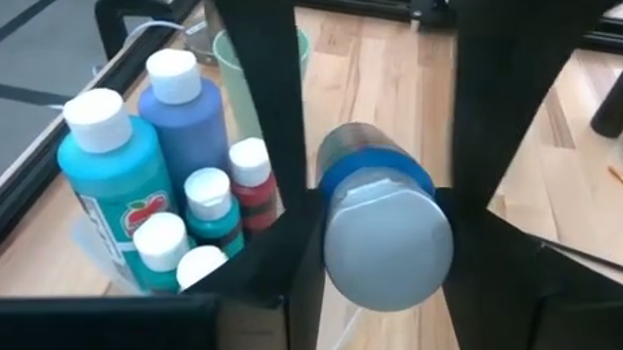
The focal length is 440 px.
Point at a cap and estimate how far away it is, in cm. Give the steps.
Position in the image: (94, 109)
Opposite edges: (85, 93), (113, 149)
Size in the image = √((113 − 85)² + (149 − 93)²) = 63 px
True size ≈ 3.1 cm
Distance from the camera = focal length × true size / size in the image = 440 × 3.1 / 63 = 21.7 cm
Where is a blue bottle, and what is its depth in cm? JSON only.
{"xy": [109, 154], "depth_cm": 22.4}
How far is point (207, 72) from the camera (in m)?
0.508
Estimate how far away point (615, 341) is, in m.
0.045
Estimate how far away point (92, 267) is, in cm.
32.3
